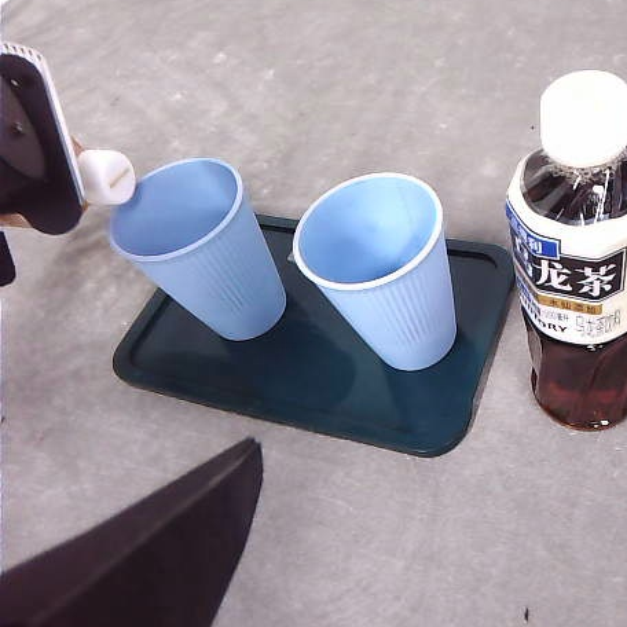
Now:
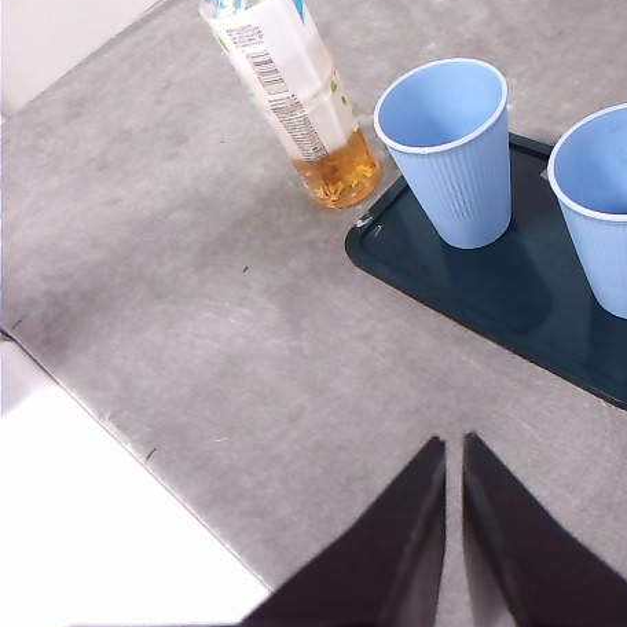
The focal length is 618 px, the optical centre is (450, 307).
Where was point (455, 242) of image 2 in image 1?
[235, 335]
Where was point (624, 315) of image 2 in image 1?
[411, 367]
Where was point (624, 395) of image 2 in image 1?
[424, 444]
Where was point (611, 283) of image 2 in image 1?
[389, 343]
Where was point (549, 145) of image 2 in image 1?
hidden
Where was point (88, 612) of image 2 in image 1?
out of view
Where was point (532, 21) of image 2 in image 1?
[272, 106]
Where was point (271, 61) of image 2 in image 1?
out of view
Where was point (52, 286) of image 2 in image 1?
out of view
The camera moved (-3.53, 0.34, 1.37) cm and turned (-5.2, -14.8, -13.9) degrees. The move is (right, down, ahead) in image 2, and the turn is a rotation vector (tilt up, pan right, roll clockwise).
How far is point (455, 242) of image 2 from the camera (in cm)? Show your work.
In image 1: (235, 335)
Lens distortion: small
Corrected for the turn = (235, 335) rotated by (5.2, 14.8, 13.9) degrees = (407, 248)
Parallax in x = 407 - 455 = -48 px
Pixels from centre = 407 - 450 = -43 px
Depth = (focal length × move right - pixels from centre × move ahead) / parallax = (618 × (-3.53) - (-43) × 1.37) / (-48) = (-2181.54 - (-58.91)) / (-48) = -2122.63 / (-48) = 44.2 cm
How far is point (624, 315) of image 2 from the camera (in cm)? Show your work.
In image 1: (411, 367)
Lens distortion: small
Corrected for the turn = (411, 367) rotated by (5.2, 14.8, 13.9) degrees = (564, 320)
Parallax in x = 564 - 624 = -60 px
Pixels from centre = 564 - 450 = 114 px
Depth = (focal length × move right - pixels from centre × move ahead) / parallax = (618 × (-3.53) - 114 × 1.37) / (-60) = (-2181.54 - 156.18) / (-60) = -2337.72 / (-60) = 39.0 cm
